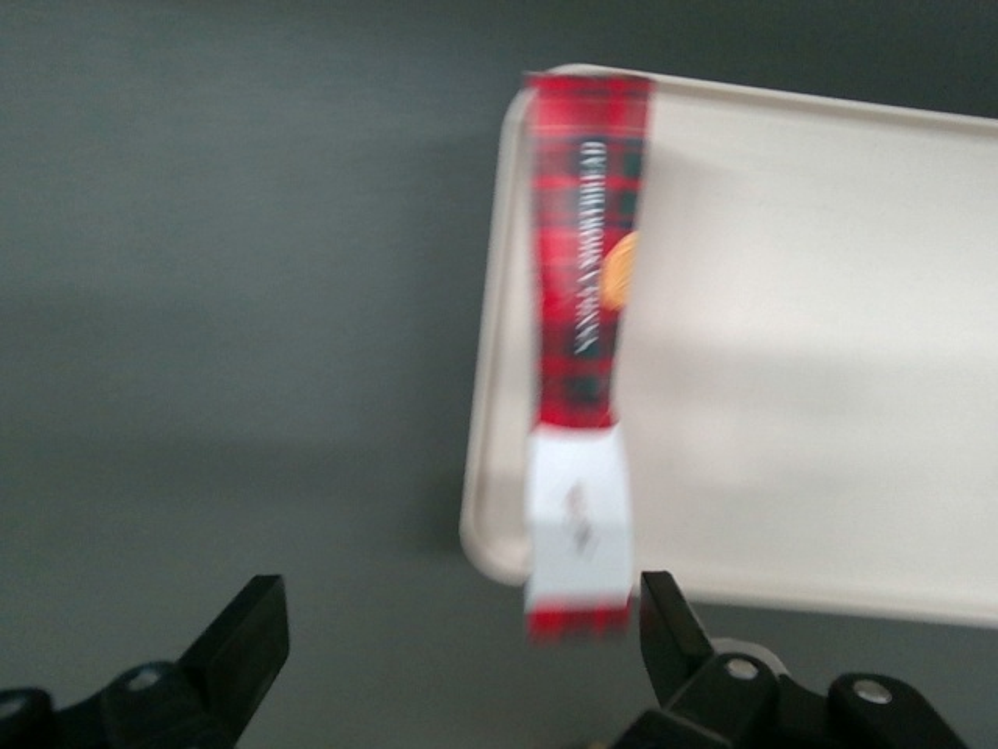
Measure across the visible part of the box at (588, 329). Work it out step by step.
Real size: about 23.2 cm
Edge pixels: (586, 630), (591, 77)
Size in the image = sqrt((591 - 586)^2 + (630 - 77)^2) = 553 px
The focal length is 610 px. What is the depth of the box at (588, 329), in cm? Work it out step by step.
Distance from the camera = focal length * real size / size in the image = 610 * 23.2 / 553 = 25.6 cm
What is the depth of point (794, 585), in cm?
33.5
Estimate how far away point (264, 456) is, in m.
0.313
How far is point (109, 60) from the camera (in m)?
0.270
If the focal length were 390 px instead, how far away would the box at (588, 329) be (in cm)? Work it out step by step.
Distance from the camera = focal length * real size / size in the image = 390 * 23.2 / 553 = 16.4 cm
